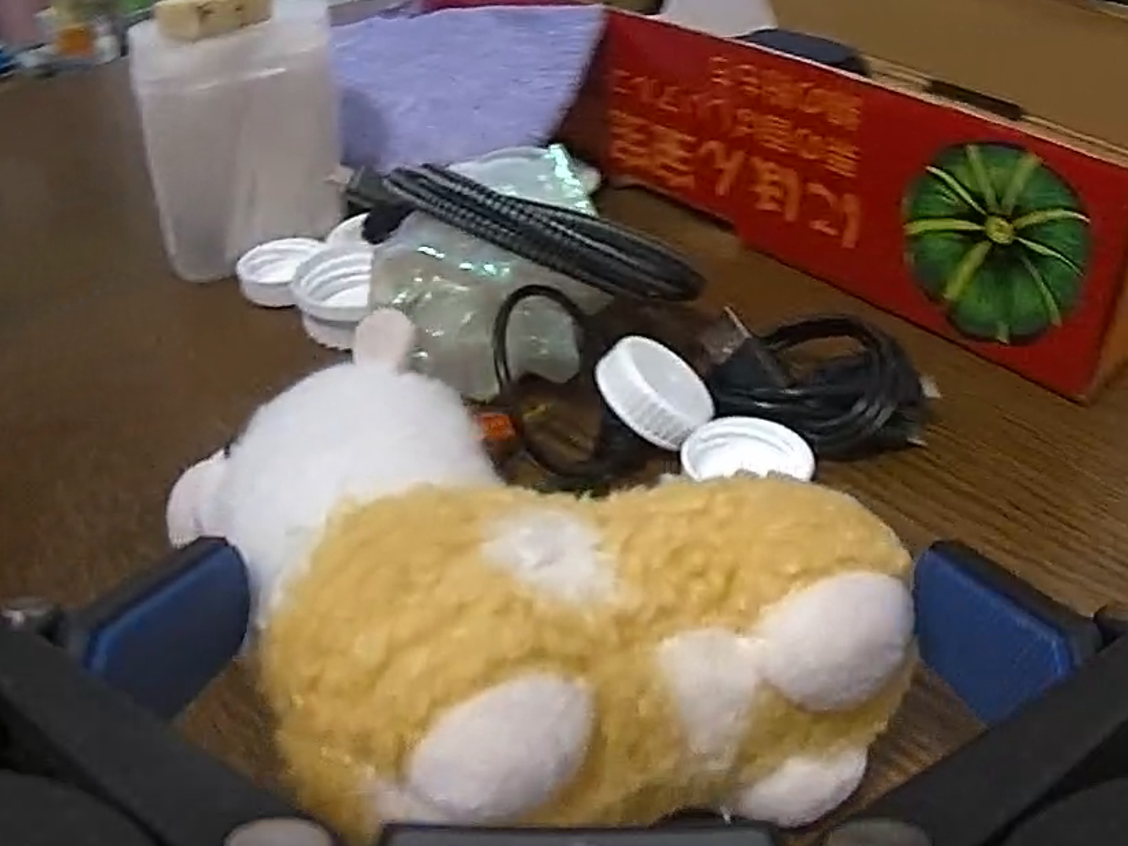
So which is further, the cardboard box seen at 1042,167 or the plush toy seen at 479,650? The cardboard box
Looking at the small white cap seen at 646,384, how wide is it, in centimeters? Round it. 3 cm
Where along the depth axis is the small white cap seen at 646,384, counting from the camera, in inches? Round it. 9 in
